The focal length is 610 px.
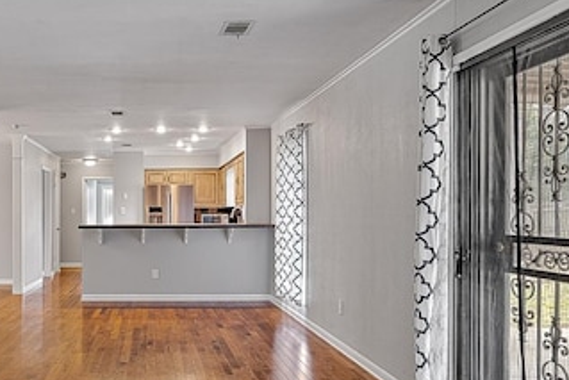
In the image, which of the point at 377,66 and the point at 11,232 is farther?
the point at 11,232

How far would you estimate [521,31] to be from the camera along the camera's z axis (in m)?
3.05

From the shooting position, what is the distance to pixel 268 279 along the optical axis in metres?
8.31

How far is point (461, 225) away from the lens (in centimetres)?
361

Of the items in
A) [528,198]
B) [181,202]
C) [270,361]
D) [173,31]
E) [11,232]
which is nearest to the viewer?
[528,198]

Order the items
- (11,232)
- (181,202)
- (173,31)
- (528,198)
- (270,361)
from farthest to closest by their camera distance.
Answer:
(181,202), (11,232), (270,361), (173,31), (528,198)

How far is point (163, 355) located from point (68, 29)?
2.75 meters

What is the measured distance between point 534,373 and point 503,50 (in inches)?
60.7

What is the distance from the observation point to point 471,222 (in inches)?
140

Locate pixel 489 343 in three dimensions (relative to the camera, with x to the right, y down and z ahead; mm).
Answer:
(1039, 803, 3396)

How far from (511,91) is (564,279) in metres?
0.96

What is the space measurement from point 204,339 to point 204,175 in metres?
6.59

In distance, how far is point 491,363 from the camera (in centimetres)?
338

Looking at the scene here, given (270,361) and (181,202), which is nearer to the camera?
(270,361)

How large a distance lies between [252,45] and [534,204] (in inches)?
91.2

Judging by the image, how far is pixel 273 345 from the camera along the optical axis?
5.66m

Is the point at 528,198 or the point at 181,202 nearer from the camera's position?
the point at 528,198

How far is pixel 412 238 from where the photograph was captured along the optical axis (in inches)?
161

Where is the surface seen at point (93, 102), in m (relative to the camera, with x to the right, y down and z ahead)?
(-2.08, -0.96, 6.43)

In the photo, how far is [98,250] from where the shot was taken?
25.9 feet

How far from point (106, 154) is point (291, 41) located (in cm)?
800

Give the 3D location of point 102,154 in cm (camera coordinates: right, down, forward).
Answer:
(-358, -71, 1163)

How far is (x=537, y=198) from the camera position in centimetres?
305
